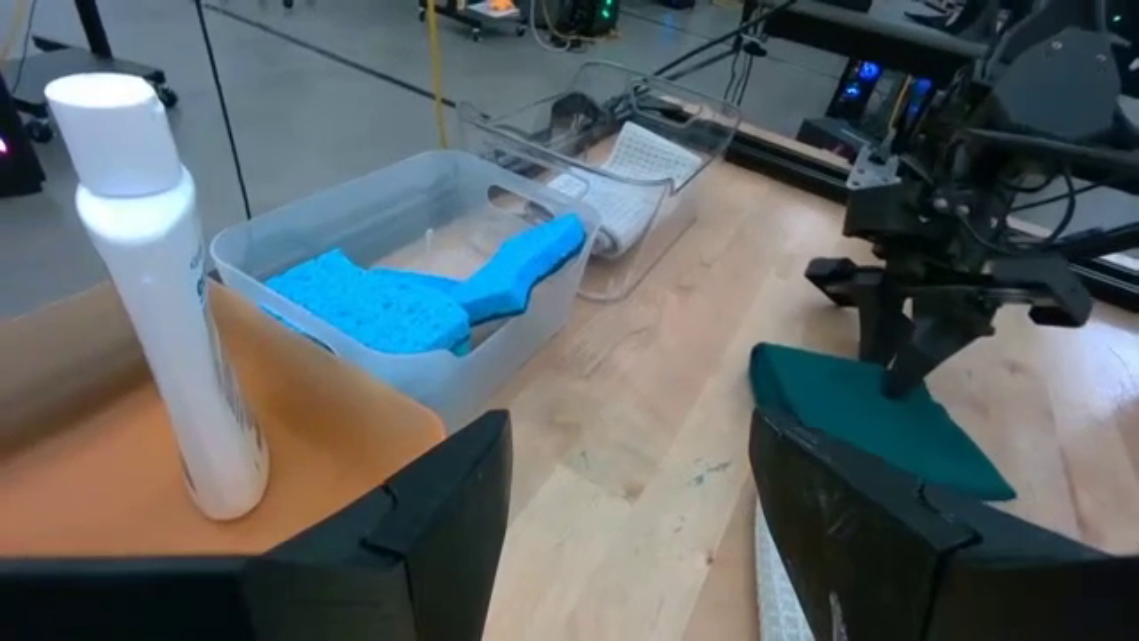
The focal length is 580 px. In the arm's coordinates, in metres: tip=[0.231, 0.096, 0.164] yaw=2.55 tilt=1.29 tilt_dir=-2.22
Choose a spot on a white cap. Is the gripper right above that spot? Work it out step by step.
White cap: pixel (109, 113)
Spot straight below the gripper: below the picture
Offset right in the picture ≈ -0.142 m
Offset up in the picture ≈ 0.084 m
Picture right, in the arm's axes = (cos(yaw), sin(yaw)) = (cos(2.55), sin(2.55)) = (-0.830, 0.558)
Picture up, in the arm's axes = (-sin(yaw), cos(yaw)) = (-0.558, -0.830)
Move = offset right × picture right + offset up × picture up = -0.142 × (-0.830, 0.558) + 0.084 × (-0.558, -0.830) = (0.071, -0.149) m
New position = tip + move = (0.231, 0.096) + (0.071, -0.149) = (0.302, -0.053) m
Length of the move = √(0.071² + (-0.149)²) = 0.165 m
Lined up (within 0.02 m)? 0.165 ≥ 0.02, so no
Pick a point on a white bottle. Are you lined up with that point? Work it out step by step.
White bottle: pixel (136, 184)
Spot straight below the gripper: below the picture
Offset right in the picture ≈ -0.141 m
Offset up in the picture ≈ 0.085 m
Picture right, in the arm's axes = (cos(yaw), sin(yaw)) = (cos(2.55), sin(2.55)) = (-0.830, 0.558)
Picture up, in the arm's axes = (-sin(yaw), cos(yaw)) = (-0.558, -0.830)
Move = offset right × picture right + offset up × picture up = -0.141 × (-0.830, 0.558) + 0.085 × (-0.558, -0.830) = (0.070, -0.149) m
New position = tip + move = (0.231, 0.096) + (0.070, -0.149) = (0.301, -0.053) m
Length of the move = √(0.070² + (-0.149)²) = 0.165 m
Lined up (within 0.02 m)? 0.165 ≥ 0.02, so no
